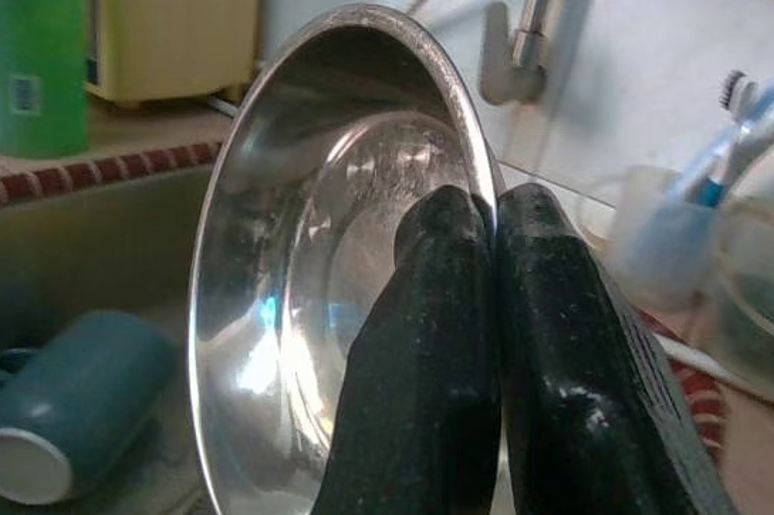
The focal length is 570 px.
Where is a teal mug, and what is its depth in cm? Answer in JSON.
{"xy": [66, 419], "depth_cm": 31.9}
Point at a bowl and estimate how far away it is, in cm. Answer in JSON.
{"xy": [308, 263], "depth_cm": 20.5}
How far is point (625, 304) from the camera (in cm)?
6.9
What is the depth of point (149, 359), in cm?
37.6
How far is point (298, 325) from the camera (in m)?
0.203
